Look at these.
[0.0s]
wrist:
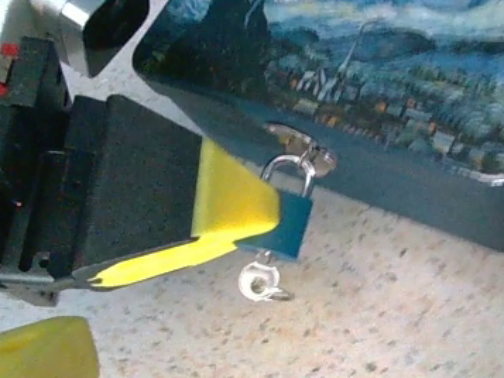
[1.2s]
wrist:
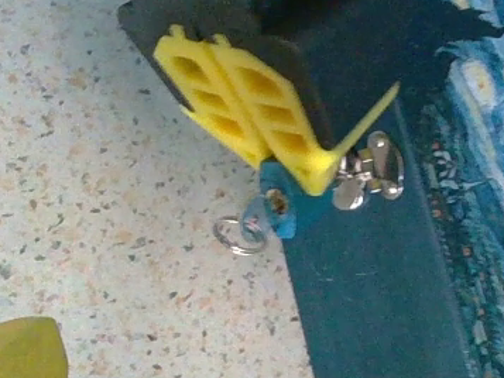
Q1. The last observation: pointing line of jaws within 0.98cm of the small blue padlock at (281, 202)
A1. nope

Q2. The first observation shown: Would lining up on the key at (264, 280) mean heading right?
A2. nope

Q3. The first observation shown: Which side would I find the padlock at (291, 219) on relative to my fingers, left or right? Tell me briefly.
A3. Should be left.

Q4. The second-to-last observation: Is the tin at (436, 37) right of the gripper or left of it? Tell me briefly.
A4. Right.

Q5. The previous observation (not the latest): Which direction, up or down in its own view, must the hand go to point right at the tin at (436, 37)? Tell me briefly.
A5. Needs to go up.

